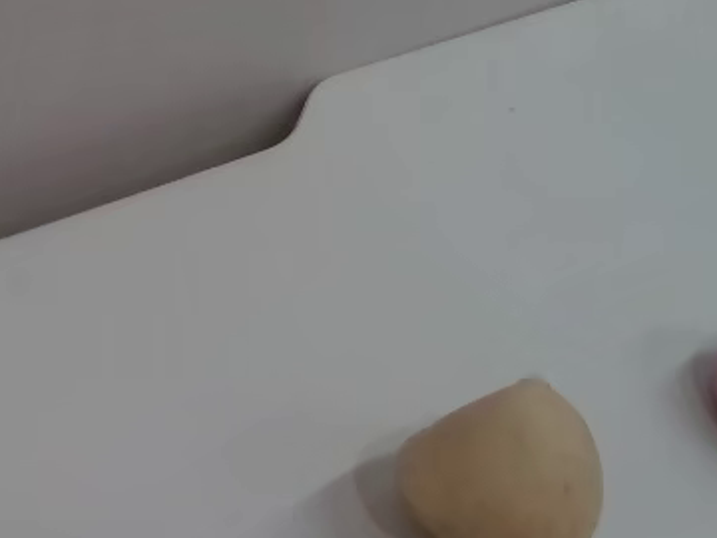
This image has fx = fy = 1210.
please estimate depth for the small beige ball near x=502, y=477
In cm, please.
32.5 centimetres
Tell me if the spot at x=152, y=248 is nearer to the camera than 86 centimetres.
yes
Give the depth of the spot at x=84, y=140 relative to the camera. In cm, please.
41.2 centimetres
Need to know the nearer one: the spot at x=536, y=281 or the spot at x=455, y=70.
the spot at x=536, y=281
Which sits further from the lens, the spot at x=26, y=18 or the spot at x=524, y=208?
the spot at x=524, y=208
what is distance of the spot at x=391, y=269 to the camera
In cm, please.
43.9 centimetres
